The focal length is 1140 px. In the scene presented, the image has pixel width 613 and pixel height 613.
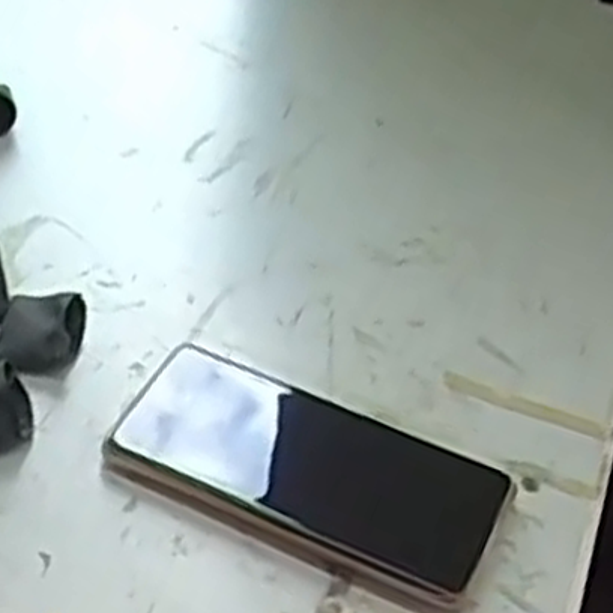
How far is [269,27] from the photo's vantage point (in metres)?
0.721

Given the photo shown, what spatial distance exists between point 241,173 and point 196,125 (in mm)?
45

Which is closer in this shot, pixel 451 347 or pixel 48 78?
pixel 451 347

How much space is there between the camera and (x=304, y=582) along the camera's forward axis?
446 millimetres

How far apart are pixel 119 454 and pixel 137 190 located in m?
0.188

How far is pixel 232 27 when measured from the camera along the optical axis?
721mm

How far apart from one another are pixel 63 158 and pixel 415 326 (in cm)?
22.1

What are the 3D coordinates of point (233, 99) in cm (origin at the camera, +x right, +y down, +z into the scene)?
(-4.3, -12.1, 66.9)

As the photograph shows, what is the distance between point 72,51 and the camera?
691 millimetres

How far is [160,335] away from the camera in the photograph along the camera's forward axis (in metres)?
0.538

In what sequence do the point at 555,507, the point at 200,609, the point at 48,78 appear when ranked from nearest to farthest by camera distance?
1. the point at 200,609
2. the point at 555,507
3. the point at 48,78

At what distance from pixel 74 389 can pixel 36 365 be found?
0.065ft

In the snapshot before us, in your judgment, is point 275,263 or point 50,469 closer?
point 50,469

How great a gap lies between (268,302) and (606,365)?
0.163 metres

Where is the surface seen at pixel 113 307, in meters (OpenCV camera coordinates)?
(-0.094, 0.000, 0.547)

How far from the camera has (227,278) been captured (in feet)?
1.870

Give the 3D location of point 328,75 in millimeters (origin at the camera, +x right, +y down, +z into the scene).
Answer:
(13, -140, 702)

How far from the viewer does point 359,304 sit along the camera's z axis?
0.566 meters

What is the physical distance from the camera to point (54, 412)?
0.493 m

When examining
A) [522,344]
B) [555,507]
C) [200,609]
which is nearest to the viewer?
[200,609]

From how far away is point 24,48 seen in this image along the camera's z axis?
2.265 feet

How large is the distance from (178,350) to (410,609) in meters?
0.157
